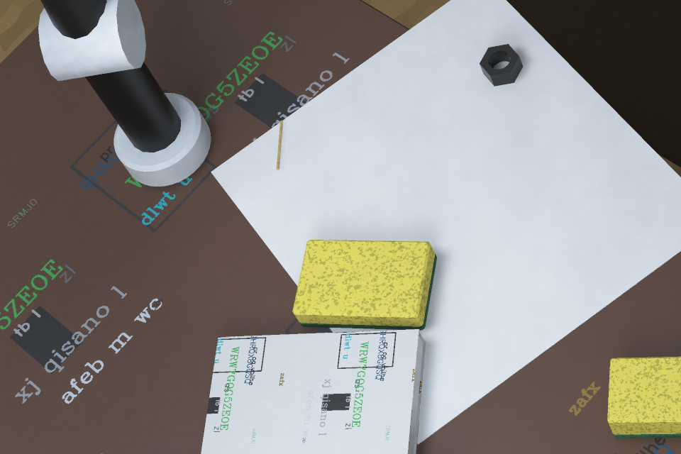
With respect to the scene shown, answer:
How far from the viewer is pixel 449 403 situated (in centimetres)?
154.0

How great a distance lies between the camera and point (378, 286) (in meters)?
1.584

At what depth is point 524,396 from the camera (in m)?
1.524

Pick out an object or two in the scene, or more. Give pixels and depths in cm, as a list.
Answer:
- nut (499, 57): 169.2 cm

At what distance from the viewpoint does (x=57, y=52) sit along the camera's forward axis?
5.198 ft

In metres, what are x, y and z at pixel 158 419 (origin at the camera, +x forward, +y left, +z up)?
(1.613, 0.158, -0.167)

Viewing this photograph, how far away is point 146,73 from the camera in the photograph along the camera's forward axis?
1.653 meters

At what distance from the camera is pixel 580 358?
1.527 m

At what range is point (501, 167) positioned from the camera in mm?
1641

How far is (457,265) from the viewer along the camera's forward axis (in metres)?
1.604

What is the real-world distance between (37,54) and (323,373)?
51.7 centimetres

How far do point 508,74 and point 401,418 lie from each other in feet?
1.138

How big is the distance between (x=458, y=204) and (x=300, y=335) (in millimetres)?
185

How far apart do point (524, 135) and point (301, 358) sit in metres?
0.287

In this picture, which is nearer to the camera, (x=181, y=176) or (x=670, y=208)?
(x=670, y=208)

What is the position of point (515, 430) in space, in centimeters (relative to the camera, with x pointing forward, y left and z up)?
(151.1, -14.2, -16.6)

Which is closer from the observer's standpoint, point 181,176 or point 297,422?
point 297,422
